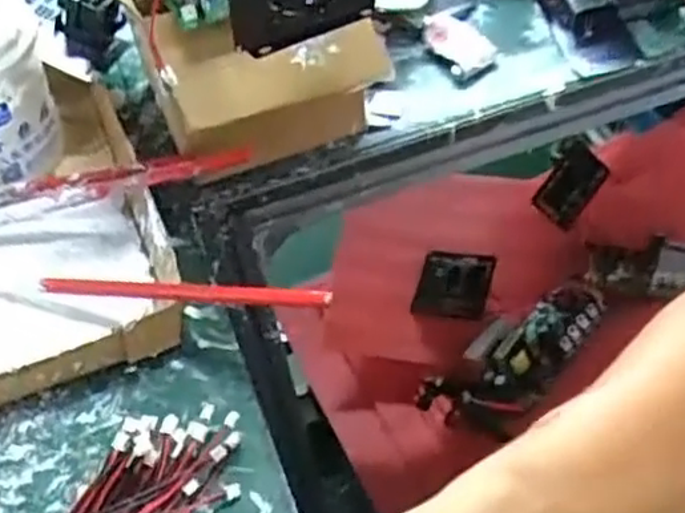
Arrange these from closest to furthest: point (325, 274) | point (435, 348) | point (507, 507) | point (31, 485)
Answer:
point (507, 507)
point (31, 485)
point (435, 348)
point (325, 274)

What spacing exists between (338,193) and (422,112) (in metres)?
0.092

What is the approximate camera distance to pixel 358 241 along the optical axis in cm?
107.4

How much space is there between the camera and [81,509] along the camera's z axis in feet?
1.363

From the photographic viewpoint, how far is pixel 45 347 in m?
0.521

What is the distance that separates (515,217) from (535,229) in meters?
0.034

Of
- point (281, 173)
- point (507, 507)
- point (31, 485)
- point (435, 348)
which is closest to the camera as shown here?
point (507, 507)

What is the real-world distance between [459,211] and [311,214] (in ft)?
1.618

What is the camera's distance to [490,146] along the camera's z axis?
2.144 ft

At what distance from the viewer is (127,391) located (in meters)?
0.488

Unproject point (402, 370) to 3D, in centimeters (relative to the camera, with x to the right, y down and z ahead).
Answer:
(7.7, 14.7, 105.0)

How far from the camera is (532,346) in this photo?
97.5cm

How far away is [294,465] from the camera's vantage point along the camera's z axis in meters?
1.066

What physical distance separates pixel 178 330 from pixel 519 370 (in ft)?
1.846

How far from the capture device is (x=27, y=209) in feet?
1.850

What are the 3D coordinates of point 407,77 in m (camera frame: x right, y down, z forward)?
(0.053, -0.145, 0.664)

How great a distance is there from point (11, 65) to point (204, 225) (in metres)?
0.172

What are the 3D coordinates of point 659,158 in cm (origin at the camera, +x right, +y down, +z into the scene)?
(43.8, -13.5, 113.8)

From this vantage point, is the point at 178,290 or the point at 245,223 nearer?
the point at 178,290

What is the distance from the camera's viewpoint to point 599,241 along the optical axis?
1.081 metres

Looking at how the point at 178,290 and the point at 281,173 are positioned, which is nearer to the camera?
the point at 178,290

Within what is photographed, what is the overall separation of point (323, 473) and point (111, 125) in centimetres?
61.2

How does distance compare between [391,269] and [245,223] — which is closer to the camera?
[245,223]
